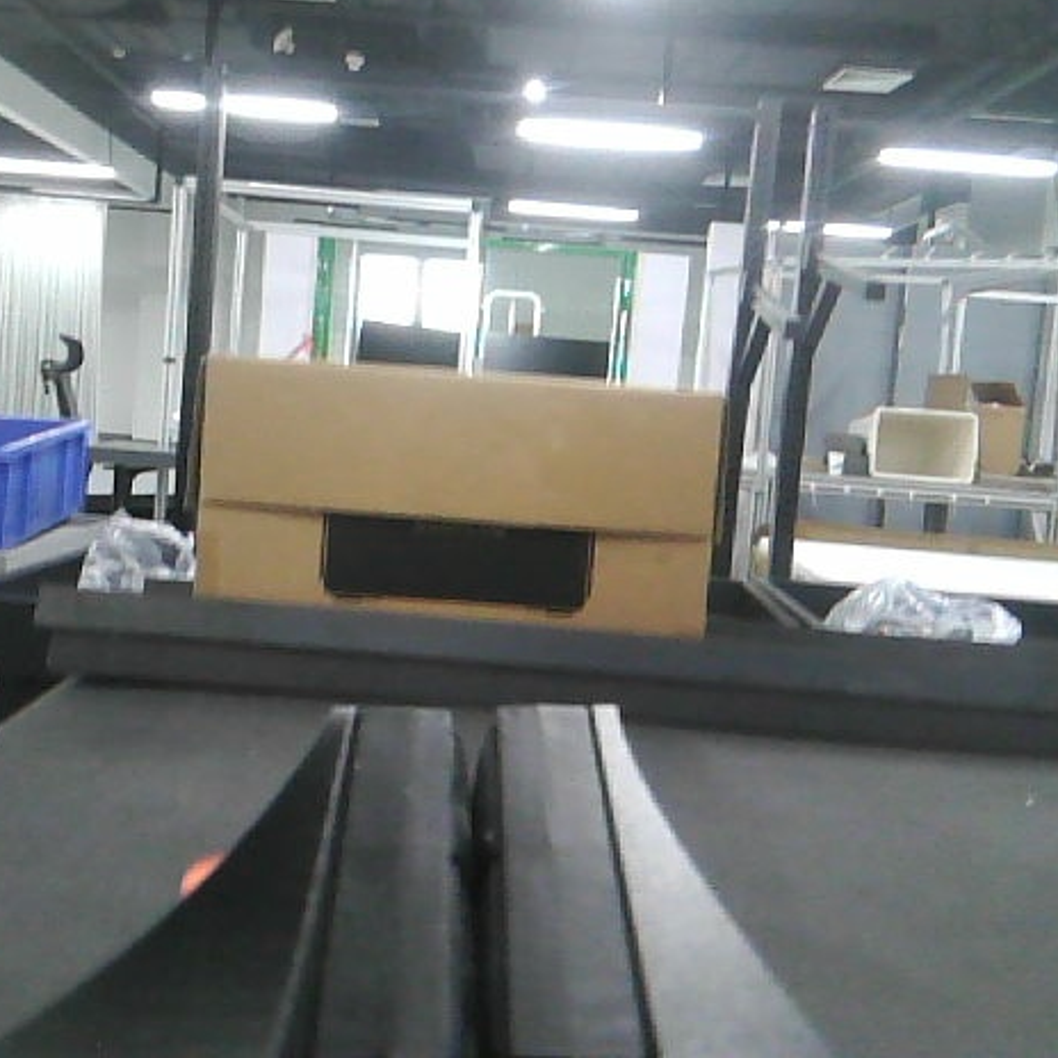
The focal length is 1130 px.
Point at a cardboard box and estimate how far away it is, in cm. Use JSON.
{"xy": [552, 500], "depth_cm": 98.9}
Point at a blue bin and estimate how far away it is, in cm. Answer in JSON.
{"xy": [14, 470], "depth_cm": 161.6}
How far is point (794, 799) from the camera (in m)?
0.822
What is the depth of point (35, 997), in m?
0.508
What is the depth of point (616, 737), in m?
0.106
